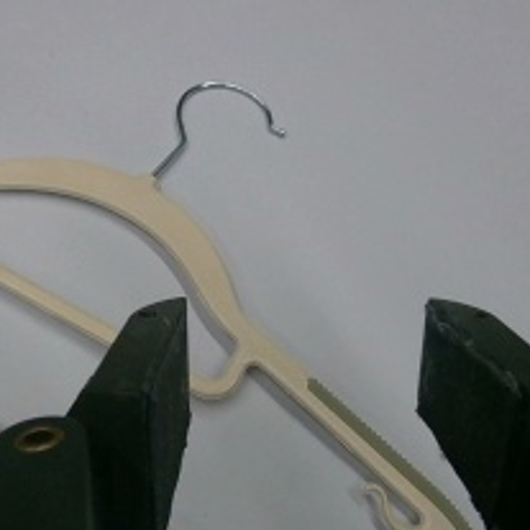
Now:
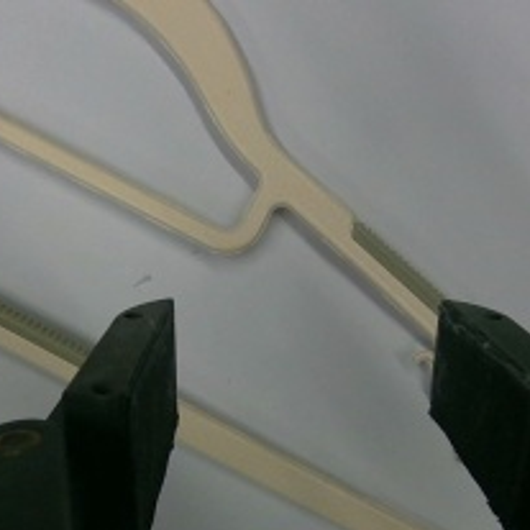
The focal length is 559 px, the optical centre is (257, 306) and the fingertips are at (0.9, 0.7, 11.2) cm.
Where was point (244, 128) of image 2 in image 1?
[225, 307]
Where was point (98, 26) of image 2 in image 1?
[119, 237]
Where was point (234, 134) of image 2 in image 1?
[218, 311]
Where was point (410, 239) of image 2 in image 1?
[351, 394]
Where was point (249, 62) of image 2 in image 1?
[226, 265]
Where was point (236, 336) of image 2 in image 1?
[215, 472]
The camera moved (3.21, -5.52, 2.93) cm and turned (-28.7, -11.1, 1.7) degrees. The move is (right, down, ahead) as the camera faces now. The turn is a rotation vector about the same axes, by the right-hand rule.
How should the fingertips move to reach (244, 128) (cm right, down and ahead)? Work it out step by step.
Match in image 1: (225, 307)
Lens distortion: small
Corrected for the turn = (225, 307) rotated by (28.7, 11.1, -1.7) degrees = (335, -2)
Disparity in y = -2 - 128 = -130 px
Pixels from centre = -2 - 306 = -308 px
Depth = (focal length · move down - pixels from centre · move ahead) / disparity = (559 · (-5.52) - (-308) · 2.93) / (-130) = (-3085.68 - (-902.44)) / (-130) = -2183.24 / (-130) = 16.8 cm
Right of the camera = (x - centre x) · depth / focal length = (244 - 257) · 16.8 / 559 = -0.4 cm
Down from the camera = (y - centre y) · depth / focal length = (128 - 306) · 16.8 / 559 = -5.3 cm
Offset = (right, down, depth) - fingertips = (-0.4, -5.3, 16.8) - (0.9, 0.7, 11.2) = (-1.3, -6.0, 5.6) cm
Between the fingers? no
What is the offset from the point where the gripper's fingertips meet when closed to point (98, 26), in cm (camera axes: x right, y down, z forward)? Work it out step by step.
Match in image 1: (119, 237)
Lens distortion: small
Corrected for the turn = (119, 237) rotated by (28.7, 11.1, -1.7) degrees = (208, -85)
Disparity in y = -85 - 26 = -111 px
Pixels from centre = -85 - 306 = -391 px
Depth = (focal length · move down - pixels from centre · move ahead) / disparity = (559 · (-5.52) - (-391) · 2.93) / (-111) = (-3085.68 - (-1145.63)) / (-111) = -1940.05 / (-111) = 17.5 cm
Right of the camera = (x - centre x) · depth / focal length = (98 - 257) · 17.5 / 559 = -5.0 cm
Down from the camera = (y - centre y) · depth / focal length = (26 - 306) · 17.5 / 559 = -8.8 cm
Offset = (right, down, depth) - fingertips = (-5.0, -8.8, 17.5) - (0.9, 0.7, 11.2) = (-5.9, -9.5, 6.3) cm
Between the fingers? no
